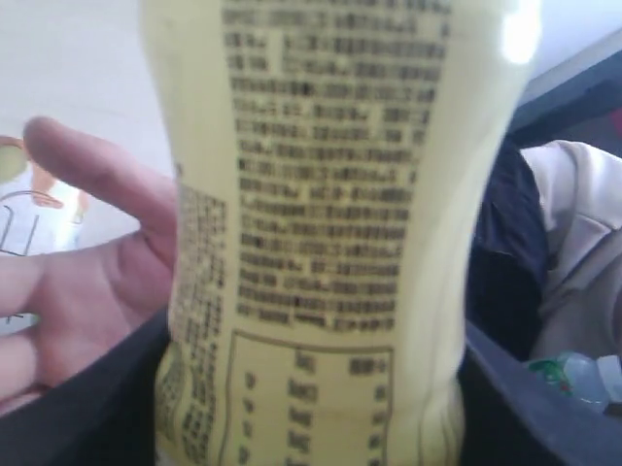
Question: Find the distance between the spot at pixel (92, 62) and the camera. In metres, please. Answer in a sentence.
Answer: Looking through the camera, the spot at pixel (92, 62) is about 0.402 m away.

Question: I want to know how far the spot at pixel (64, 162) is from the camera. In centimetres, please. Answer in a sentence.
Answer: In camera coordinates, the spot at pixel (64, 162) has a depth of 15.5 cm.

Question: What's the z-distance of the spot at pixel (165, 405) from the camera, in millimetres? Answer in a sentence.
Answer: Looking through the camera, the spot at pixel (165, 405) is about 81 mm away.

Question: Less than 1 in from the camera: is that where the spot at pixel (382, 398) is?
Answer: no

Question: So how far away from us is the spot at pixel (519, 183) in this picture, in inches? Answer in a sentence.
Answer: The estimated depth of the spot at pixel (519, 183) from the camera is 20.1 in.

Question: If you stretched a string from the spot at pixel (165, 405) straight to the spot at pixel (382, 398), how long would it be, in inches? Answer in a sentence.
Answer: The distance separating the spot at pixel (165, 405) and the spot at pixel (382, 398) is roughly 1.5 in.

